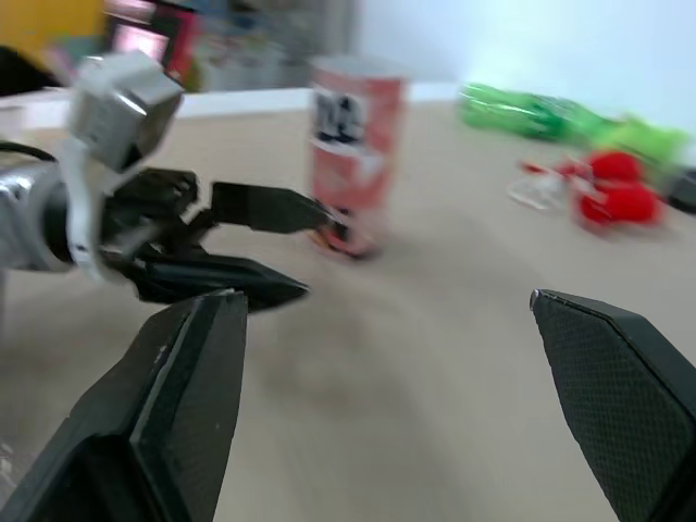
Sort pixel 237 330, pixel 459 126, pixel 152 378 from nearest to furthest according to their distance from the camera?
pixel 152 378 → pixel 237 330 → pixel 459 126

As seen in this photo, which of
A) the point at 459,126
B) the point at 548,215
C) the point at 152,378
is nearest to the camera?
the point at 152,378

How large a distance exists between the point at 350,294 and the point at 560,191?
32.3 cm

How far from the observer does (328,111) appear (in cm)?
29.2

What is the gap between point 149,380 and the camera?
0.061 meters

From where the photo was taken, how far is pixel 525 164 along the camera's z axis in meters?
0.548

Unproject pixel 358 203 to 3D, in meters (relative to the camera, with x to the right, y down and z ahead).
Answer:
(0.006, -0.046, 0.323)

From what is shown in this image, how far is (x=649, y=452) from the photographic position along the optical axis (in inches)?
2.50

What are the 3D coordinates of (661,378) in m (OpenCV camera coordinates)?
(0.046, 0.017, 0.063)

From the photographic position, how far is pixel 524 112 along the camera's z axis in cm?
64.9

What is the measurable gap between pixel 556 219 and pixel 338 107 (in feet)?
0.907

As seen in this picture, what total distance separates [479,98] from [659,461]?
2.271 feet

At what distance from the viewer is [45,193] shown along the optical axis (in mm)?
215

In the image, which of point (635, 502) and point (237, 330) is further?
point (237, 330)

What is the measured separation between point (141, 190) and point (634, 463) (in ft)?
0.755

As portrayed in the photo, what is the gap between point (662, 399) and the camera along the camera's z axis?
61mm

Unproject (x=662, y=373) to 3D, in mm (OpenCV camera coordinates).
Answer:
(47, 16, 63)

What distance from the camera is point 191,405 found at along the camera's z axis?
0.210ft

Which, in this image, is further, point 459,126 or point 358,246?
point 459,126

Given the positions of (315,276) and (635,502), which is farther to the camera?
(315,276)

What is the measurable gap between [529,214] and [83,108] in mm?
399

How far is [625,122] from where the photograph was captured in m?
0.553
